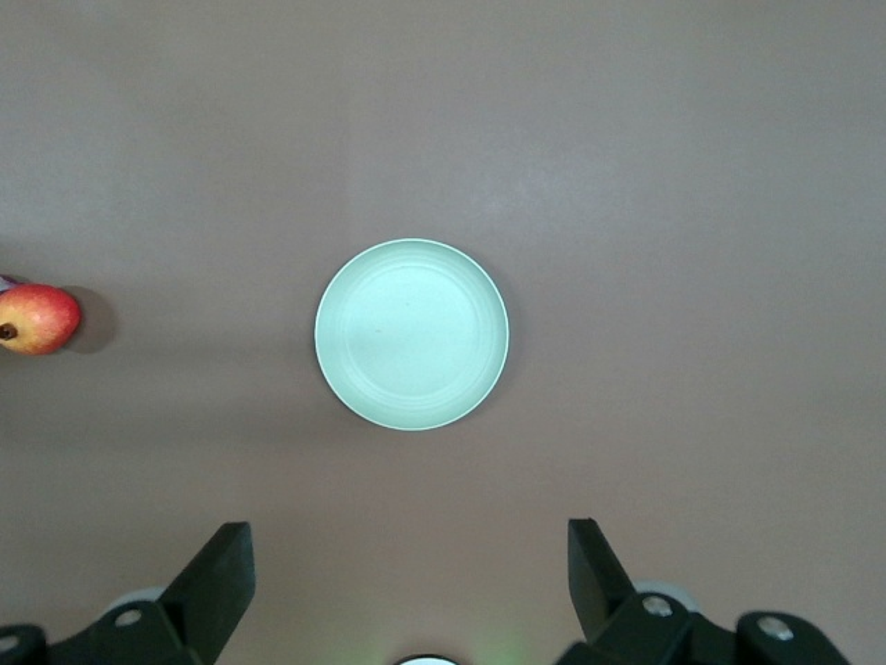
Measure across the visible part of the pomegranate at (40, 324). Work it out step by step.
Real size: about 7.7 cm
Opposite edges: (40, 284), (40, 353)
Size in the image = 353 - 284 = 69 px
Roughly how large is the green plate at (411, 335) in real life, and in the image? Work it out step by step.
Real size: about 22.8 cm
Opposite edges: (313, 334), (508, 334)
Size in the image = 508 - 313 = 195 px
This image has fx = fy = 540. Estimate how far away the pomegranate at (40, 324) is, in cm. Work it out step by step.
Distance = focal length * real size / size in the image = 540 * 7.7 / 69 = 60.3 cm
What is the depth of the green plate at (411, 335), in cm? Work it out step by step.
Distance = focal length * real size / size in the image = 540 * 22.8 / 195 = 63.1 cm
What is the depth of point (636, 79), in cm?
60.9
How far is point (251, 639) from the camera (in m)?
0.703
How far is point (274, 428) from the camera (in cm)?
66.0
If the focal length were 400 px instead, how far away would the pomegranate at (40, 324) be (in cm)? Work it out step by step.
Distance = focal length * real size / size in the image = 400 * 7.7 / 69 = 44.6 cm
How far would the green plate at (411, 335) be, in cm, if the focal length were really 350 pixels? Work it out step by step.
Distance = focal length * real size / size in the image = 350 * 22.8 / 195 = 40.9 cm
